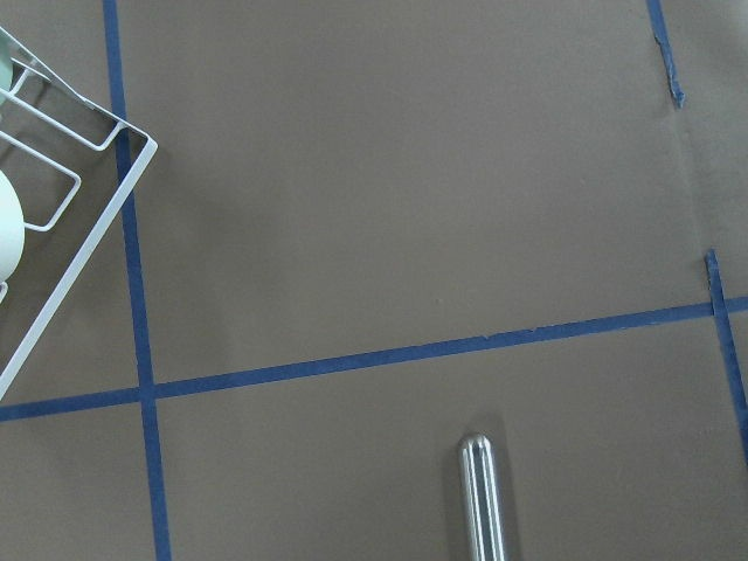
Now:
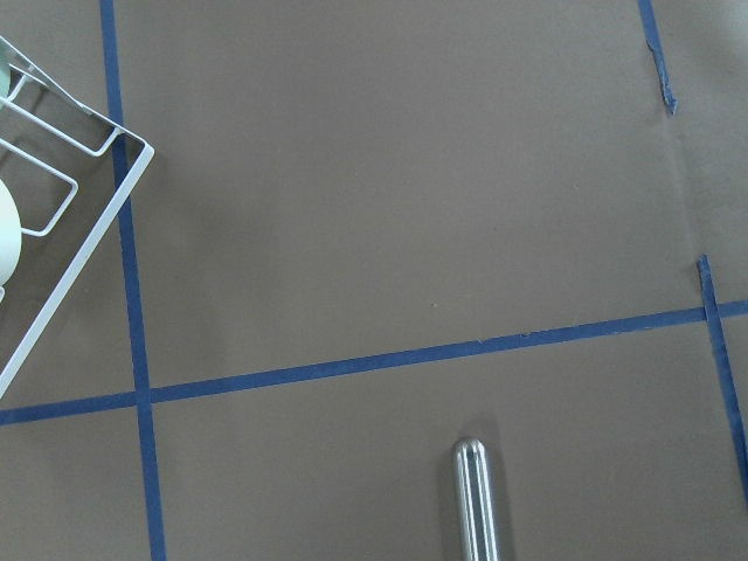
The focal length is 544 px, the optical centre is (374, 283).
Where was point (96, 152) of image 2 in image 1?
[99, 146]
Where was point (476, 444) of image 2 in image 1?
[482, 440]
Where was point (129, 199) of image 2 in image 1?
[132, 193]
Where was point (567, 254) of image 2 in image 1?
[573, 248]
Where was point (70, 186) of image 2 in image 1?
[73, 180]
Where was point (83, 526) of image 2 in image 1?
[87, 522]
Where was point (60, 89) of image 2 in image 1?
[62, 83]
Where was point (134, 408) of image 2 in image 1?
[139, 404]
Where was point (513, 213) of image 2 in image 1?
[519, 207]
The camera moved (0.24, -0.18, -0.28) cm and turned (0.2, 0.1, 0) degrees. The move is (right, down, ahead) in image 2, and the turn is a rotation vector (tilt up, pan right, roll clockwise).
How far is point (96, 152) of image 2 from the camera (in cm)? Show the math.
Same point in image 1: (99, 146)
Lens distortion: small
With the camera's turn undone = (99, 146) rotated by (-0.2, -0.1, 0) degrees = (98, 148)
Disparity in y = 148 - 152 = -4 px, too small to triangulate
Depth by eye ≈ 38.6 cm
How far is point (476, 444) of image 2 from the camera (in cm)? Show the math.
Same point in image 1: (482, 440)
Lens distortion: small
With the camera's turn undone = (482, 440) rotated by (-0.2, -0.1, 0) degrees = (481, 442)
Disparity in x = 481 - 476 = 5 px, too small to triangulate
Depth by eye ≈ 36.6 cm
